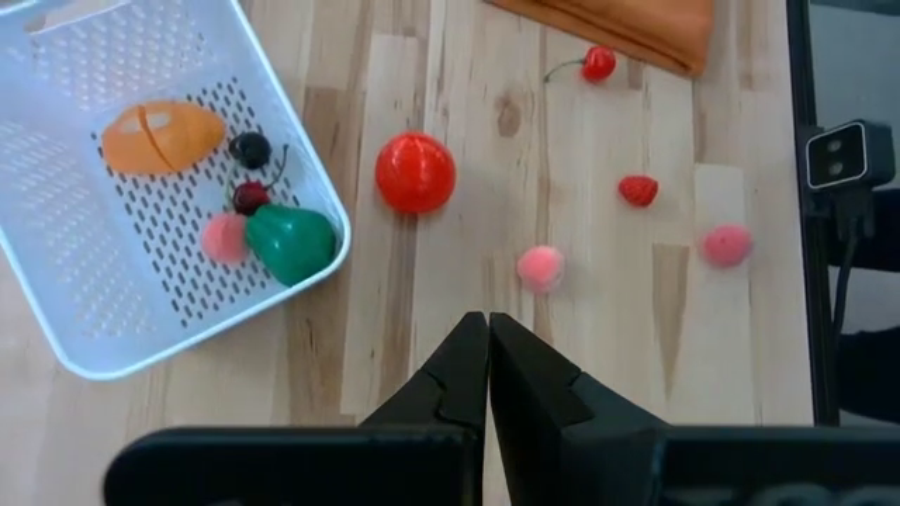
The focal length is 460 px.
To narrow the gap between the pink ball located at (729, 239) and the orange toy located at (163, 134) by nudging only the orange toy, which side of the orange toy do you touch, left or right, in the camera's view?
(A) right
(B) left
B

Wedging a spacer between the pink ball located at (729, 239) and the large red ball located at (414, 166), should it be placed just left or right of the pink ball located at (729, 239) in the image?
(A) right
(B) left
B

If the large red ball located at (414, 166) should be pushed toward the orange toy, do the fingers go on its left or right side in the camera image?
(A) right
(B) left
A

